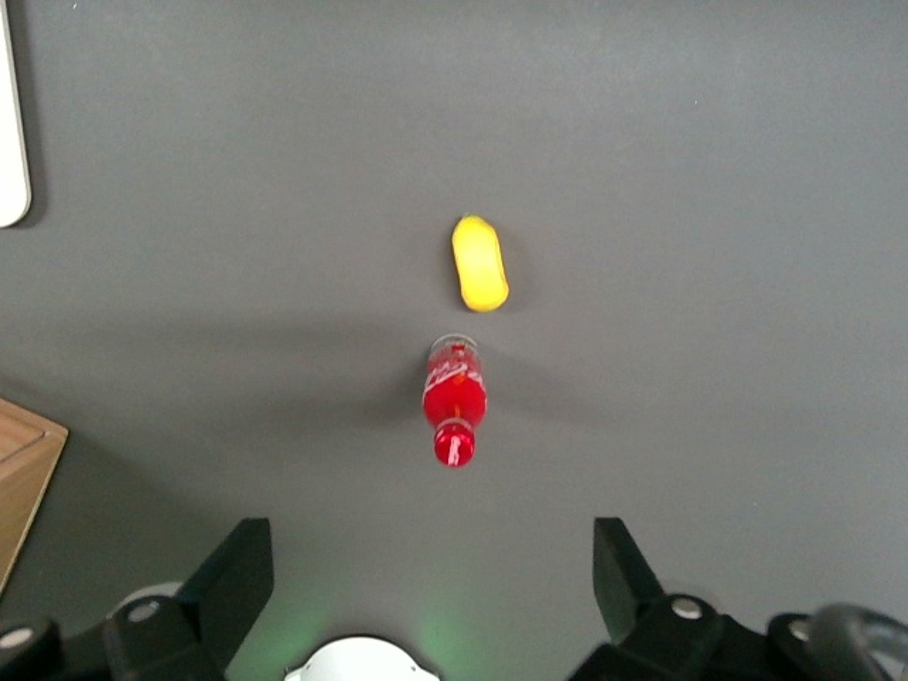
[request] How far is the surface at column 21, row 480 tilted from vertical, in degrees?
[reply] 0
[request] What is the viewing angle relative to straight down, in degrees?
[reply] 17
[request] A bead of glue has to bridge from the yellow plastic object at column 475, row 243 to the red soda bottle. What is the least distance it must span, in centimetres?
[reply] 3.4
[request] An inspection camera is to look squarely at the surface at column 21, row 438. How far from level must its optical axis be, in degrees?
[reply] 0
